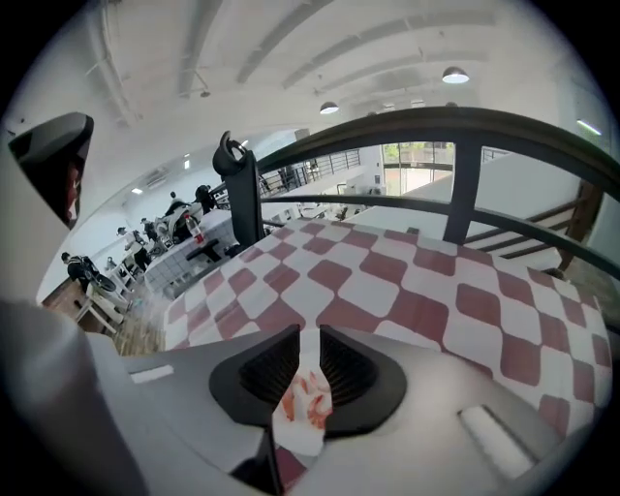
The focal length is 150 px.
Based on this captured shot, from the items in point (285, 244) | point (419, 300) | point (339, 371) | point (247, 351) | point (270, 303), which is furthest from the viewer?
point (285, 244)

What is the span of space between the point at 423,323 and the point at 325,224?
0.380 meters

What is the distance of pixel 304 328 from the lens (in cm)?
21.1

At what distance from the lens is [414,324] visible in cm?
16.4

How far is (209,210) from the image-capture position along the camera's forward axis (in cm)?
194.6

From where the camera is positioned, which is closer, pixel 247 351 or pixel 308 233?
pixel 247 351

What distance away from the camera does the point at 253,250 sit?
0.454 m

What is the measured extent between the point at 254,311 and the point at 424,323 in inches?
11.11

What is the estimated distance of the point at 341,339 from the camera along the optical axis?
0.086 metres

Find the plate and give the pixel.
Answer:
[295, 437]

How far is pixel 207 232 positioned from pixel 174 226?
0.882 ft

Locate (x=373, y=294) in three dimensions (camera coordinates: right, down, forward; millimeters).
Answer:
(103, 69, 225)

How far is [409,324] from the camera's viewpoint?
0.167m

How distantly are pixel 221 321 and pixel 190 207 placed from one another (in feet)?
3.596

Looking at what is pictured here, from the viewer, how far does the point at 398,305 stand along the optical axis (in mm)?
194

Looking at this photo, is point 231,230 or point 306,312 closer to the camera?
point 306,312

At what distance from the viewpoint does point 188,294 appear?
0.347 metres

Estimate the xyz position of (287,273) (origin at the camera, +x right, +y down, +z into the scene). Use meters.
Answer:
(-0.052, 0.049, 0.325)
